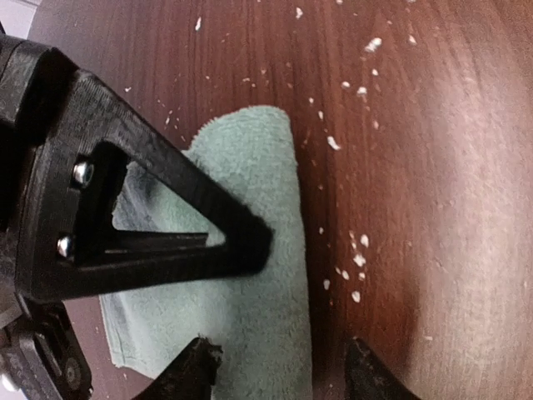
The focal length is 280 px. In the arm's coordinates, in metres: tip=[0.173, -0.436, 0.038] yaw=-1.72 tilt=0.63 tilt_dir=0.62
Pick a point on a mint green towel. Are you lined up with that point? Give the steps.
Mint green towel: at (256, 316)
Spot straight below the gripper: (278, 351)
Gap right in the picture ≈ -0.009 m
Gap up in the picture ≈ 0.014 m
Picture right, in the arm's axes = (cos(yaw), sin(yaw)) = (cos(-1.72), sin(-1.72)) = (-0.149, -0.989)
Picture up, in the arm's axes = (-sin(yaw), cos(yaw)) = (0.989, -0.149)
Move = gap right × picture right + gap up × picture up = -0.009 × (-0.149, -0.989) + 0.014 × (0.989, -0.149) = (0.015, 0.007) m
Target = tip + move = (0.173, -0.436) + (0.015, 0.007) = (0.188, -0.429) m
Length of the move = √(0.015² + 0.007²) = 0.017 m
Lined up (within 0.02 m)? 0.017 < 0.02, so yes
